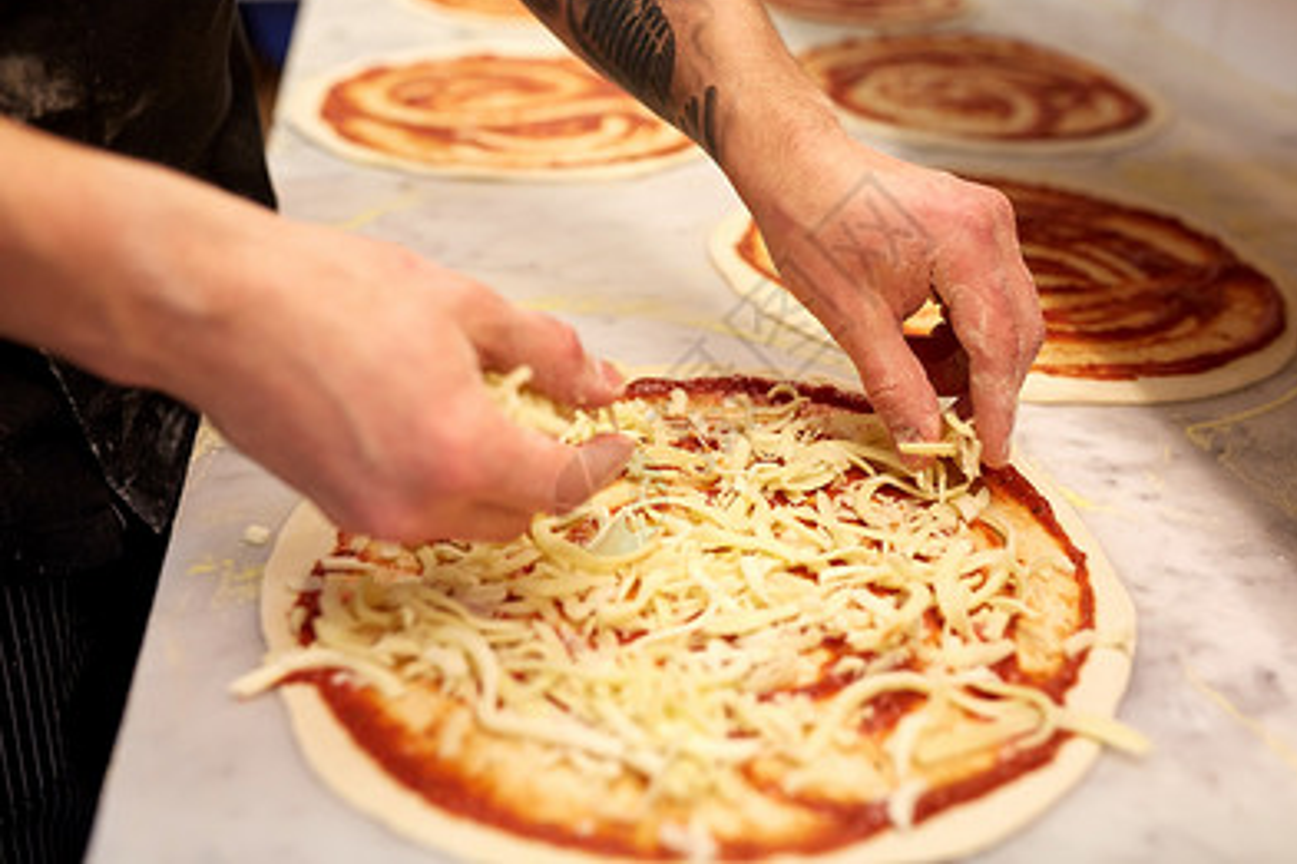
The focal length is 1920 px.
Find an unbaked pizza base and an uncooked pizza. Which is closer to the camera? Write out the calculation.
Unbaked pizza base: pixel (1033, 385), depth ≈ 87.4 cm
Uncooked pizza: pixel (1103, 299), depth ≈ 96.6 cm
Comparison: 87.4 < 96.6
Closer: unbaked pizza base
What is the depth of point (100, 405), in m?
0.77
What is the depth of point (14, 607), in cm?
77.4
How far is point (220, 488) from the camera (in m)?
0.77
